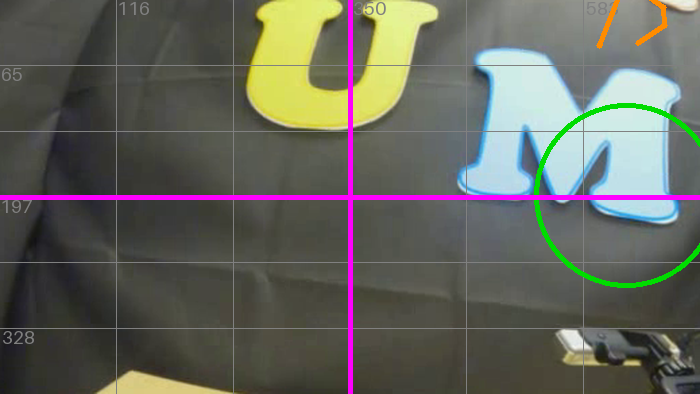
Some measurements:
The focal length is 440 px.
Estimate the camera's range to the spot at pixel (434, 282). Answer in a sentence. The spot at pixel (434, 282) has a depth from the camera of 0.717m.
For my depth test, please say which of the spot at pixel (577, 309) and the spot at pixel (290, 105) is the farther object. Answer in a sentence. For the spot at pixel (577, 309) versus the spot at pixel (290, 105), the deeper object is the spot at pixel (290, 105).
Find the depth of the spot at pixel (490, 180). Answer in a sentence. The spot at pixel (490, 180) is at a depth of 0.741m.
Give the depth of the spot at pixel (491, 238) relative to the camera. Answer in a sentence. In this image, the depth of the spot at pixel (491, 238) is roughly 0.719m.
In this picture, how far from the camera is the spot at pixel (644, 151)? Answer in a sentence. From the viewpoint of this photo, the spot at pixel (644, 151) is 0.695m away.
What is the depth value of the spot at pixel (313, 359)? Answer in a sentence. The distance between the lens and the spot at pixel (313, 359) is 0.717m.
